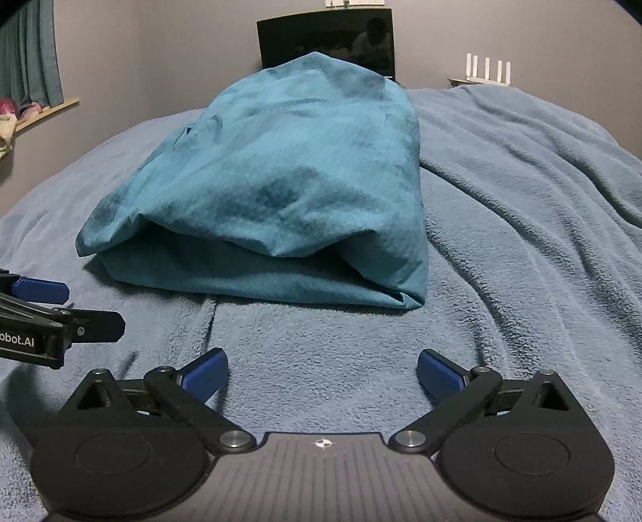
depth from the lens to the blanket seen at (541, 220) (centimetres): 21.5
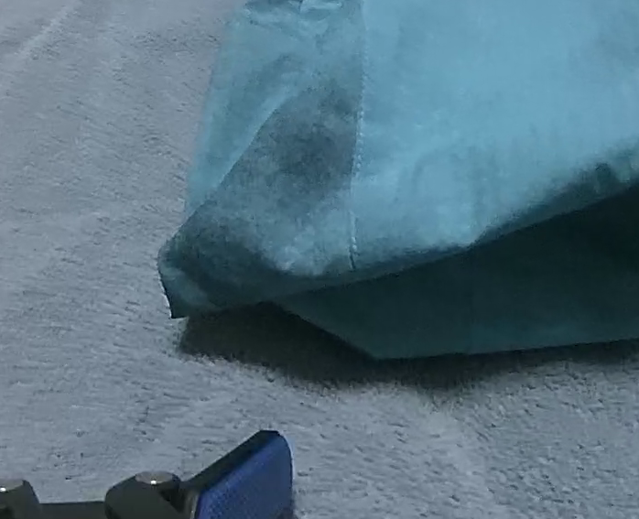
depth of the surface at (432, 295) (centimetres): 17.8
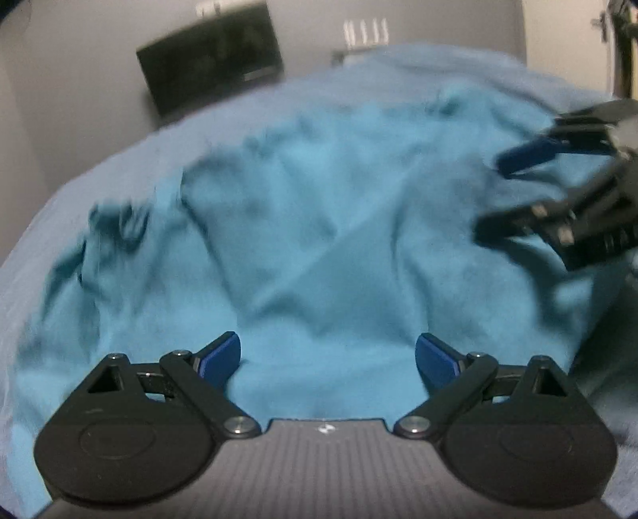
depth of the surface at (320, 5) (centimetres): 126.4
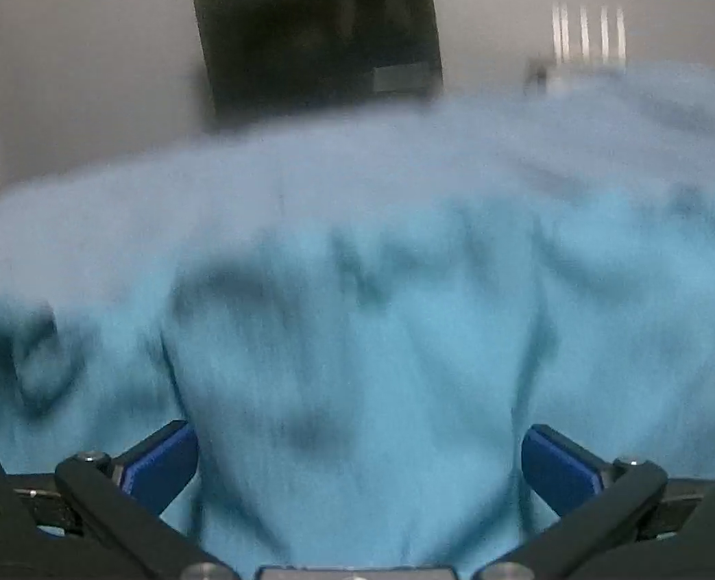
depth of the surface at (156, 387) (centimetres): 16.8
